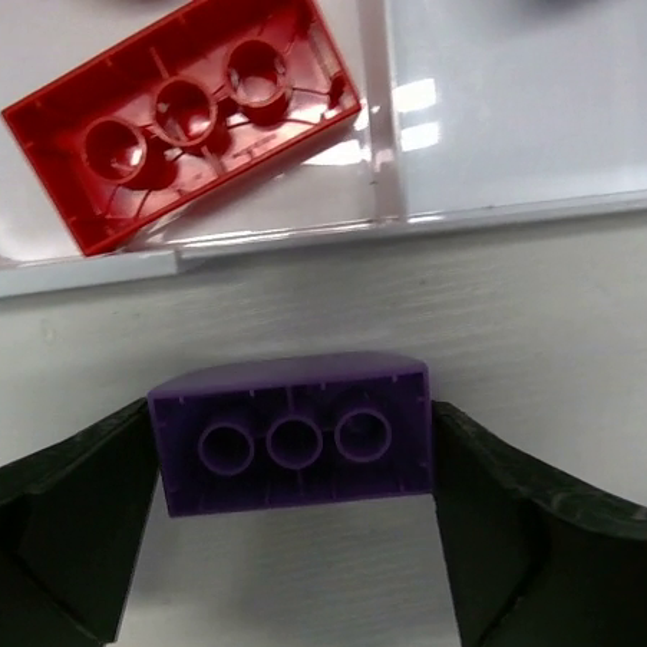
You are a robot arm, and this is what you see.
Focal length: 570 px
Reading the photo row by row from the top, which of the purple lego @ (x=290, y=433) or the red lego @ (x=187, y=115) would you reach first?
the red lego
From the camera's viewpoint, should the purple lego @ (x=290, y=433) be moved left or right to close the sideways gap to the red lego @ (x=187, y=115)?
left
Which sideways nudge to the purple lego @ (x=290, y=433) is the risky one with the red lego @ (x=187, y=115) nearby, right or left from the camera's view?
left
